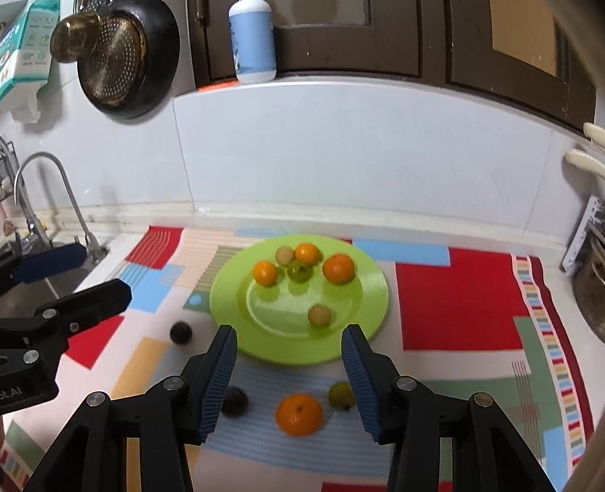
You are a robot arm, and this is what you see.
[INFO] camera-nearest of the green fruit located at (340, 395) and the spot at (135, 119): The green fruit located at (340, 395).
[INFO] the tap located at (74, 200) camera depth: 36.9 centimeters.
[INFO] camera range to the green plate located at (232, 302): 31.7 centimeters.
